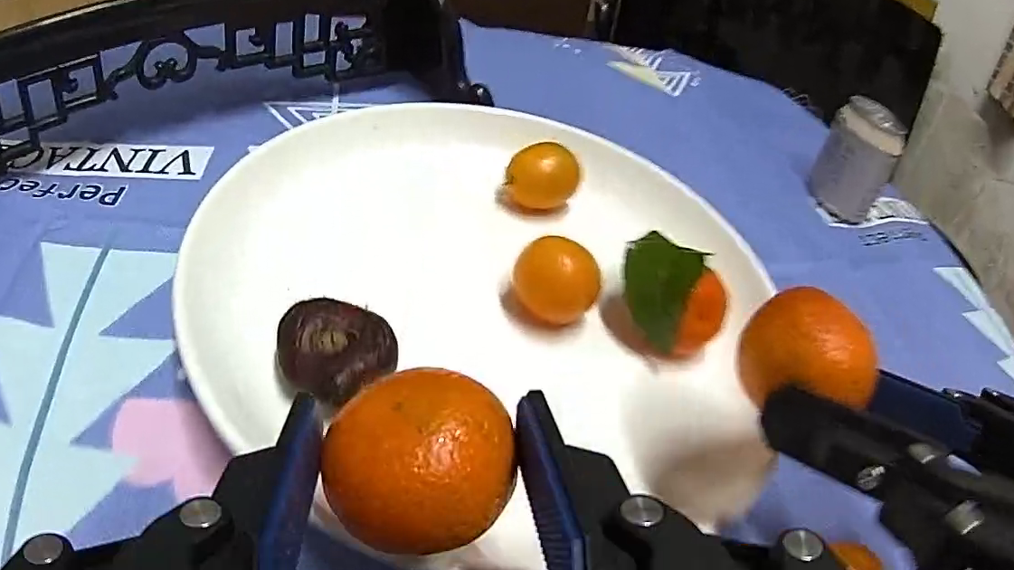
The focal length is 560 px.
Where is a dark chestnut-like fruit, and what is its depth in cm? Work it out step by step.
Position in the image: (334, 348)
Edge pixels: (282, 382), (376, 314)
Size in the image = √((376 - 282)² + (382 - 314)²) = 116 px
Physical size ≈ 3.9 cm
Distance from the camera = focal length · physical size / size in the image = 560 · 3.9 / 116 = 18.8 cm
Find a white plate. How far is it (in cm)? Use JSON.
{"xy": [359, 181], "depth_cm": 27.5}
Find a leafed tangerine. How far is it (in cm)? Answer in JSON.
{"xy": [688, 314], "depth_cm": 20.4}
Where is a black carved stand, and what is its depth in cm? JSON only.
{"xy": [141, 73], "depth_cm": 27.8}
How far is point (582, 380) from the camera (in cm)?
21.1
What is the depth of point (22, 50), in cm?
22.2
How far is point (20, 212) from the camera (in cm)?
24.5
